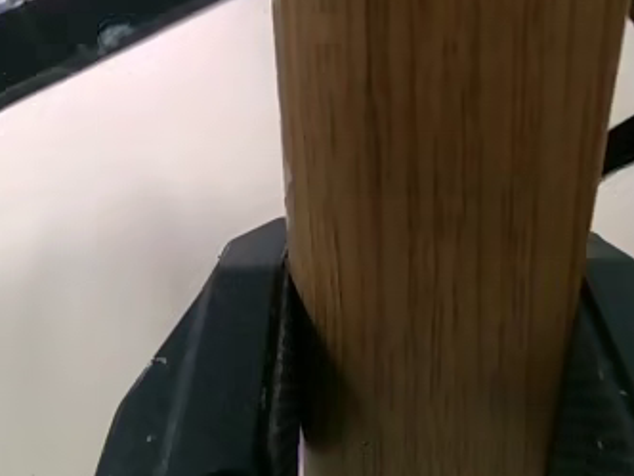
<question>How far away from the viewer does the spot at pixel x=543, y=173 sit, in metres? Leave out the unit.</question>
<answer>0.064</answer>
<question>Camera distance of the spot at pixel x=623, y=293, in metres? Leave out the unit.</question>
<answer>0.073</answer>
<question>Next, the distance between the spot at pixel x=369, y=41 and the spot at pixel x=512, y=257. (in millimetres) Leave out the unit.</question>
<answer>23</answer>
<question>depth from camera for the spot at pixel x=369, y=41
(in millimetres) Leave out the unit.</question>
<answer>60</answer>
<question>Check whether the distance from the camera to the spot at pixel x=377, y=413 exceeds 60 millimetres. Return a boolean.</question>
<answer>true</answer>
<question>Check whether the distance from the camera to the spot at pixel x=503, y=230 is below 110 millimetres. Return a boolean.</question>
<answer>true</answer>
